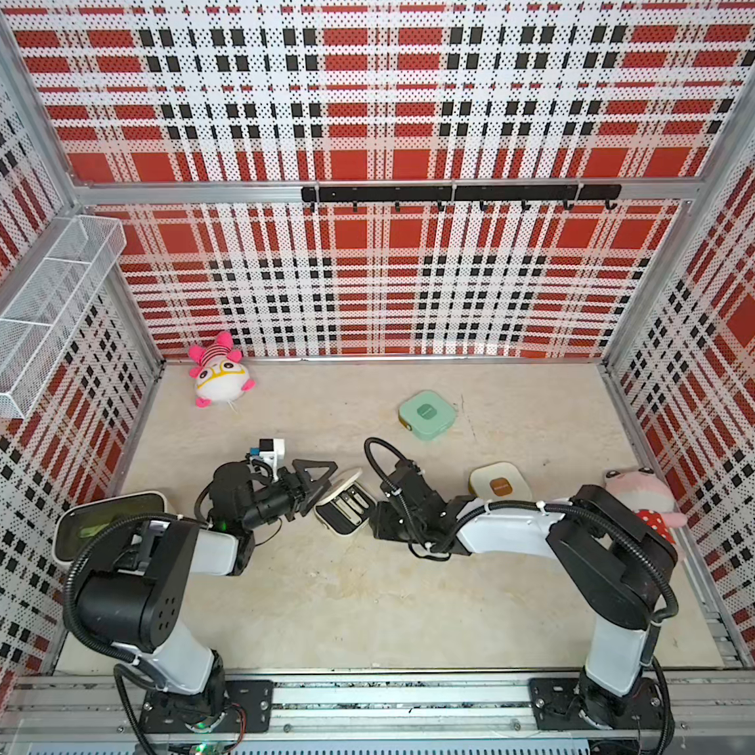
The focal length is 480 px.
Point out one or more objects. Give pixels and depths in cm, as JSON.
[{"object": "mint green manicure case", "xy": [427, 415], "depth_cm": 109.1}, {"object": "white wire mesh shelf", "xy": [6, 377], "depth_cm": 69.6}, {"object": "aluminium base rail", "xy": [368, 726], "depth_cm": 74.3}, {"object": "pink white owl plush", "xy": [220, 375], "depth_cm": 110.2}]
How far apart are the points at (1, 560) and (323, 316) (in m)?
0.80
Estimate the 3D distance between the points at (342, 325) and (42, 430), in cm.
68.2
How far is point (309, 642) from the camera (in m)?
0.82
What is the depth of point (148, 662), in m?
0.53
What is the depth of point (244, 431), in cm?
110.2
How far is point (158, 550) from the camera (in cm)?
50.4
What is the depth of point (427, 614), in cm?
85.3
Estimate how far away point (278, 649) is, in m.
0.81
